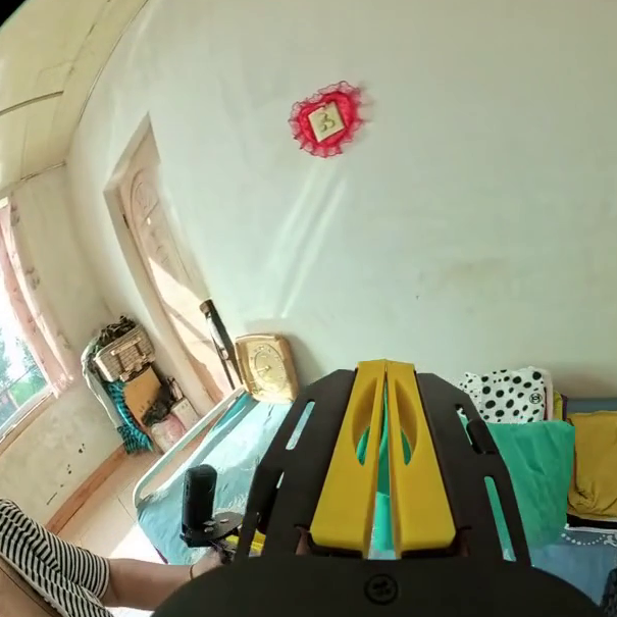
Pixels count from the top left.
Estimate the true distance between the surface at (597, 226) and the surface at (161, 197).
2015mm
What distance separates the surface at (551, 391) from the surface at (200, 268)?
1702mm
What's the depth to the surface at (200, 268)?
1611mm
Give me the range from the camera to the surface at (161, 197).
1611mm
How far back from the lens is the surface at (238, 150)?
1130mm
